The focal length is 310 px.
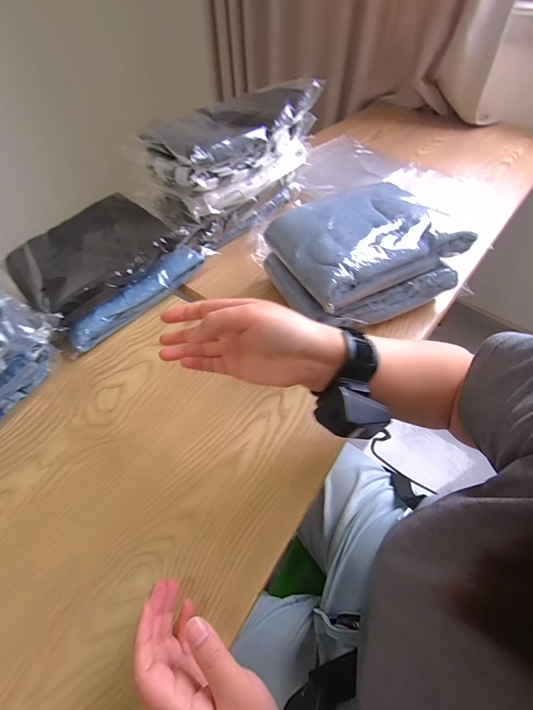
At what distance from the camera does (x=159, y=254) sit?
470 millimetres

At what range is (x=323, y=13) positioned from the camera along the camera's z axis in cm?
104.3

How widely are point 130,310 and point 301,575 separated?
1.895 feet

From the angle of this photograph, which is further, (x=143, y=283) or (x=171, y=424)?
(x=143, y=283)

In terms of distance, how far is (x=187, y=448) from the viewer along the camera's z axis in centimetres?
37.3

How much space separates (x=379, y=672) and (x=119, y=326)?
0.484 meters

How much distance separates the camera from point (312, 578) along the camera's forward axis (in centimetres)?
60.1

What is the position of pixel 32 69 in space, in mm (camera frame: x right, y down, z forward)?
(-815, -993, 1089)

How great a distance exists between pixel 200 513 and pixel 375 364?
240 millimetres

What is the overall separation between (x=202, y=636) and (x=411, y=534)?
0.173 m

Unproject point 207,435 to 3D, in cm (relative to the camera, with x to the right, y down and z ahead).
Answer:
(-7.3, 9.9, 38.3)

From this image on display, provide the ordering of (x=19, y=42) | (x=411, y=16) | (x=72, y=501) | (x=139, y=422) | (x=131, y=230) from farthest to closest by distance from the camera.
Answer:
(x=19, y=42) → (x=411, y=16) → (x=131, y=230) → (x=139, y=422) → (x=72, y=501)

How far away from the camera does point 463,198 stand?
744 mm

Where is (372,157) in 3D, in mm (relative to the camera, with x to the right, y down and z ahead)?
(270, -503, 796)

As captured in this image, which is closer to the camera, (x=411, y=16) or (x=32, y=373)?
(x=32, y=373)

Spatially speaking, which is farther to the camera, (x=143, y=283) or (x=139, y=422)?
(x=143, y=283)

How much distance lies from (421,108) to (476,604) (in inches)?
53.47

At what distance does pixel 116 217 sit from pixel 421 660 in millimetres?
610

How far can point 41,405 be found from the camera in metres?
0.407

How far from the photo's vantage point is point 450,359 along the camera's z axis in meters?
0.307

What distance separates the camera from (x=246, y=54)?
4.175ft

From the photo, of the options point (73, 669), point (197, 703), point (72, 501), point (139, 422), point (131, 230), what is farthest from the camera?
point (131, 230)

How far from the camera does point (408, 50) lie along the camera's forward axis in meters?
0.969
